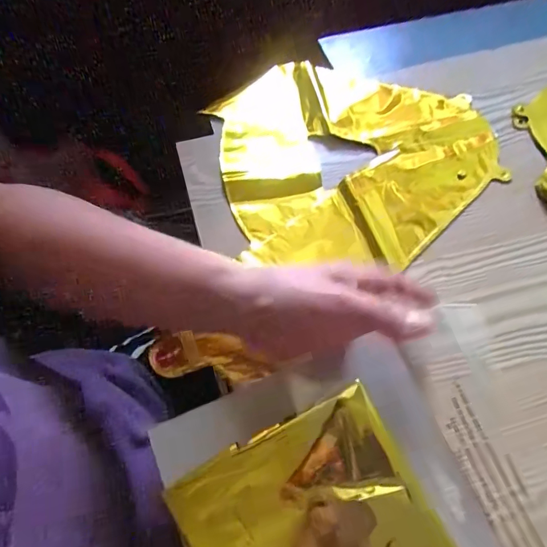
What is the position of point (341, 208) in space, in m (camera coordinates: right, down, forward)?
(0.064, -0.063, 0.402)

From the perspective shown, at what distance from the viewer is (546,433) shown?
314 millimetres

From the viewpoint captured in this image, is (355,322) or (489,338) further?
(489,338)

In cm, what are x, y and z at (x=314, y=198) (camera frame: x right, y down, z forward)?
(3.9, -7.4, 40.5)

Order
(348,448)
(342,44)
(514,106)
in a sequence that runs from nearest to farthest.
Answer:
(348,448)
(514,106)
(342,44)

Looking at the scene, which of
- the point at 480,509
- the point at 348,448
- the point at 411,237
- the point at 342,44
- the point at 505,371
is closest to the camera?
the point at 348,448

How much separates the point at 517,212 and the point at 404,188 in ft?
0.345

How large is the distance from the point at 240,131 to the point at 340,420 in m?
0.322

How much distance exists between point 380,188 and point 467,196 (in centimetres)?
8.3

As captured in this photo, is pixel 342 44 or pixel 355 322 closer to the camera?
pixel 355 322

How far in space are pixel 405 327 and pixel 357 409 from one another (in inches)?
2.19

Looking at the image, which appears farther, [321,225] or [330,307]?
[321,225]

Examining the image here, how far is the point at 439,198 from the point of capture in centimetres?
41.0

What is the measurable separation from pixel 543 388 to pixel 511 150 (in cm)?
24.4

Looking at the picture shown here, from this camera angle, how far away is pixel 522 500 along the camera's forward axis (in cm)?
29.5

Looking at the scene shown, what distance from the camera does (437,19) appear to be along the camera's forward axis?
594 millimetres

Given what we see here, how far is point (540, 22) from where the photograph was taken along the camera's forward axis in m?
0.642

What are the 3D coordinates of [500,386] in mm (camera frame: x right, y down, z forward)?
(172, 85, 330)

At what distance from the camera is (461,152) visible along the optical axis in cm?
43.4

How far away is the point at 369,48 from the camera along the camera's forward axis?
23.63 inches

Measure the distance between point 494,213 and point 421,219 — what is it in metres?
0.068

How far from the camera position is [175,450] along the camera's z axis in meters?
0.264

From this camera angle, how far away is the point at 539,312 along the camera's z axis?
0.362m
